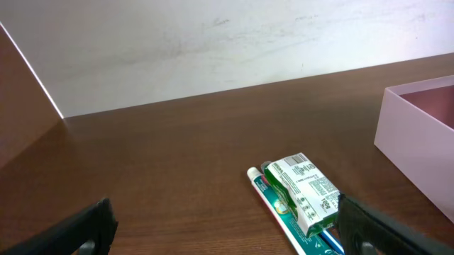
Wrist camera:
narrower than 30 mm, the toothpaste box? no
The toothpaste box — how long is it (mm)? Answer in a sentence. The object referred to as the toothpaste box is roughly 86 mm long.
